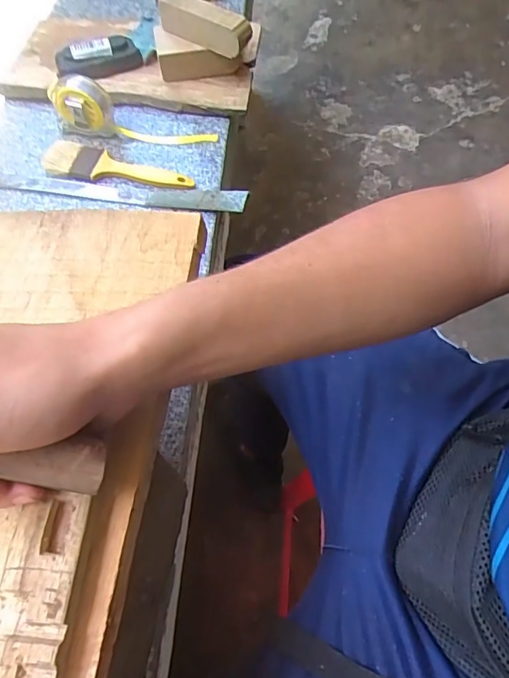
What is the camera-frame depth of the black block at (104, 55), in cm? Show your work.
Edges: (56, 66), (139, 51)
True size parallel to the image plane ≈ 11.0 cm
Size in the image = √((139 − 56)² + (66 − 51)²) = 84 px
Focal length ≈ 480 px
Depth = focal length × true size ÷ size in the image = 480 × 11.0 ÷ 84 = 62.9 cm
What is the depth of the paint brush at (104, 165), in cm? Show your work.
Edges: (42, 160), (196, 184)
True size parallel to the image plane ≈ 17.6 cm
Size in the image = √((196 − 42)² + (184 − 160)²) = 156 px
Depth = focal length × true size ÷ size in the image = 480 × 17.6 ÷ 156 = 54.2 cm
